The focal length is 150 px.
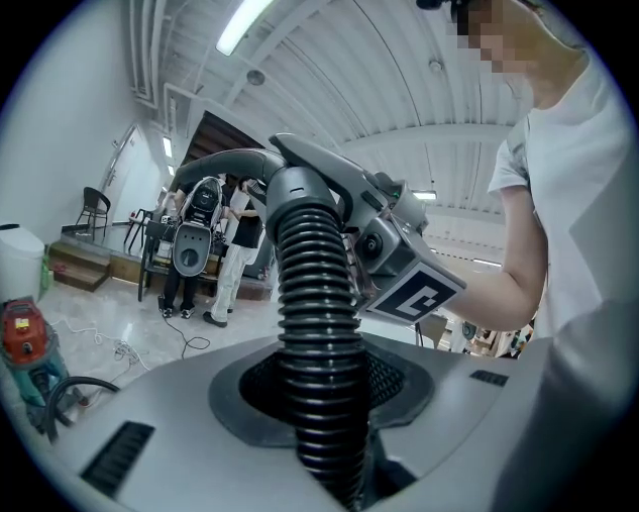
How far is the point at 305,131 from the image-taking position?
6.736 ft

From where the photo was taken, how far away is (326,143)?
7.329 feet

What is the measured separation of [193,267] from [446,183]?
3579mm

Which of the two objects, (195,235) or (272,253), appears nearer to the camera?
(195,235)

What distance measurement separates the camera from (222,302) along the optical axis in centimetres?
139.7

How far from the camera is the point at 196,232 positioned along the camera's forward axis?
3.793 feet

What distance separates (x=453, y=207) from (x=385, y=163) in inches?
68.59

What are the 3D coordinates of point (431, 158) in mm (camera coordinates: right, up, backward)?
(1599, 1410, -1691)

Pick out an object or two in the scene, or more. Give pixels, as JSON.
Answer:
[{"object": "black ribbed vacuum hose", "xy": [309, 292]}]

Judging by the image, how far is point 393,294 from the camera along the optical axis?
0.313 ft

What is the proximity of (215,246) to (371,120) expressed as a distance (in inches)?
96.80

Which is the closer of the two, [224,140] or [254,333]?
[254,333]

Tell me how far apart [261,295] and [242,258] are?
4.294 feet

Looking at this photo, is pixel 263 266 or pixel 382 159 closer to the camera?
pixel 382 159

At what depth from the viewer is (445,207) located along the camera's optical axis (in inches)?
101.97

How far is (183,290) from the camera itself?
128.7 centimetres

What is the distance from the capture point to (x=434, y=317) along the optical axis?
2.221 metres

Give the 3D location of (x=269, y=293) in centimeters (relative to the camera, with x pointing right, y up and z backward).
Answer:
(-95.5, -70.7, -277.3)
